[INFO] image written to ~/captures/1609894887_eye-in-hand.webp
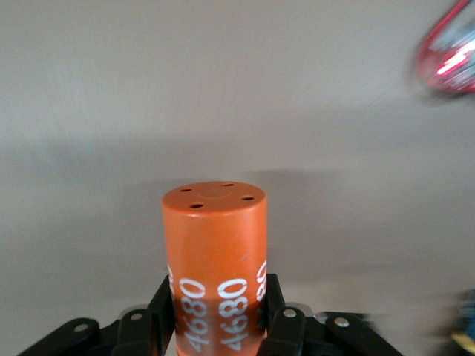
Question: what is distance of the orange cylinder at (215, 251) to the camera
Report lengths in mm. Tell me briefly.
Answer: 111 mm from the camera.

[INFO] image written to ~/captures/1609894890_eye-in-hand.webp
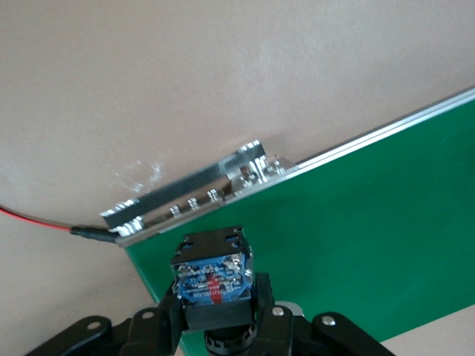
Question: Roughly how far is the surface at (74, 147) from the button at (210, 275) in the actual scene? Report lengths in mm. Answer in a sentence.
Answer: I get 195 mm.

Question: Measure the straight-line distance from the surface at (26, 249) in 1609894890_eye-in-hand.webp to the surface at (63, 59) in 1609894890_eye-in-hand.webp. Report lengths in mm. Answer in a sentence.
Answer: I get 173 mm.

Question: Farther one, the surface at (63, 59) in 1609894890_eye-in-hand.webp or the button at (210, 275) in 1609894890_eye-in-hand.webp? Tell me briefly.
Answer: Looks like the surface at (63, 59) in 1609894890_eye-in-hand.webp.

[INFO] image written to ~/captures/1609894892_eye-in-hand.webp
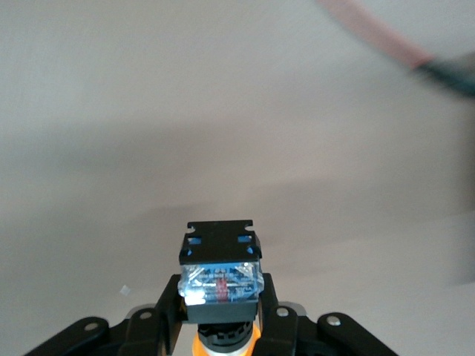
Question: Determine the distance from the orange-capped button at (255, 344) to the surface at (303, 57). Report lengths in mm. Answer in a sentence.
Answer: They're about 160 mm apart.

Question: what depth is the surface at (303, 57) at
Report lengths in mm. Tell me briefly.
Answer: Depth: 179 mm.

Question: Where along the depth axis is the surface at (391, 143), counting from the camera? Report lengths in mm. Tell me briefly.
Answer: About 201 mm from the camera.

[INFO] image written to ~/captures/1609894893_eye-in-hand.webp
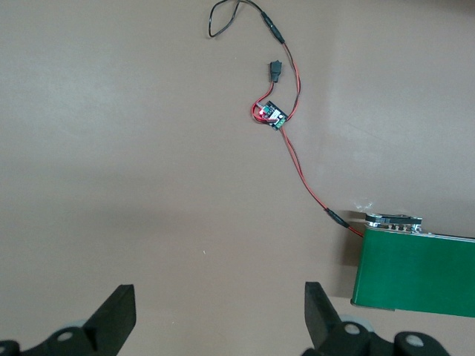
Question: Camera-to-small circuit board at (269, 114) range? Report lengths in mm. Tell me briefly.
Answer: 552 mm, roughly.

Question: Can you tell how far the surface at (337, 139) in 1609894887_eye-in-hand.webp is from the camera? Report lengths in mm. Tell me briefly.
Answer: 184 mm.

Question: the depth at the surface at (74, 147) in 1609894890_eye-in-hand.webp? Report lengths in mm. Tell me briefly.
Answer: 247 mm.

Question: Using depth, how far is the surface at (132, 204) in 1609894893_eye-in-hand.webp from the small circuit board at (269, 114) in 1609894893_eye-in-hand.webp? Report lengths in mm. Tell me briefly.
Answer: Straight line: 324 mm.

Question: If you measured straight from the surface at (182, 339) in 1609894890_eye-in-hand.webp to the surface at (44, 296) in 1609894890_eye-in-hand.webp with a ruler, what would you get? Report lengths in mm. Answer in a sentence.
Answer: My estimate is 153 mm.

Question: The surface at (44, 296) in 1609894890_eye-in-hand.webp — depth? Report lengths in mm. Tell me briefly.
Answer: Somewhere near 272 mm.

